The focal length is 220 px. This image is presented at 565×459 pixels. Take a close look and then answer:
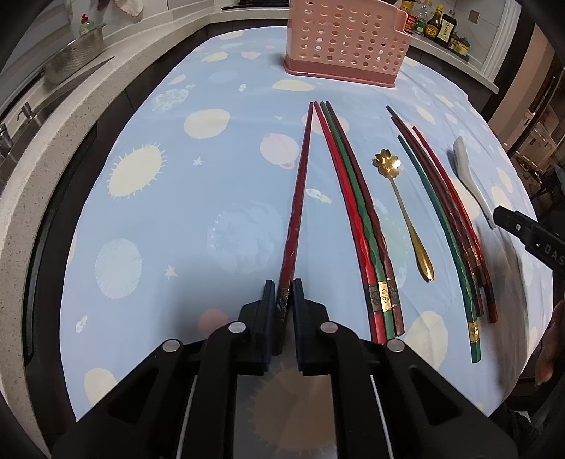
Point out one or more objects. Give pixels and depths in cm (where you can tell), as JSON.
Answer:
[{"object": "dark red chopstick", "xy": [298, 197], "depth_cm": 15.6}, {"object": "gold flower spoon", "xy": [403, 208], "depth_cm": 15.9}, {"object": "metal colander", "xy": [74, 56]}]

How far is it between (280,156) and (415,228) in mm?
127

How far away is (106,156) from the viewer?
206 millimetres

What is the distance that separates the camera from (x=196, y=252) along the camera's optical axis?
0.441 ft

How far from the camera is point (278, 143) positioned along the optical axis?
0.18m

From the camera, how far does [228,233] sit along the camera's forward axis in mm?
142

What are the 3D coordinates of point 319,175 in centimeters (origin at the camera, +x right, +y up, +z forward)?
(2.9, 4.3, 16.7)

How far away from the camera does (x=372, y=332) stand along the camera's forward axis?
116 millimetres

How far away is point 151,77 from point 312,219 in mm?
413

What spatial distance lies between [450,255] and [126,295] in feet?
0.82

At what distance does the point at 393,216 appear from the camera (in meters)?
0.15

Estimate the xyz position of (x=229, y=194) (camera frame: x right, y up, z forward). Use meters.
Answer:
(-0.040, 0.025, 0.155)

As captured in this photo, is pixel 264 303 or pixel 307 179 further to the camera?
pixel 307 179

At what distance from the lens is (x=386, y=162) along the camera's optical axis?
17.1 centimetres

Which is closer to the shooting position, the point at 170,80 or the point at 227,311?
the point at 227,311

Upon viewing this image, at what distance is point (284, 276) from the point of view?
13.1cm

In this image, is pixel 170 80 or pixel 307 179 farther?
pixel 170 80

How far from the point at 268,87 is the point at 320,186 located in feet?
0.54
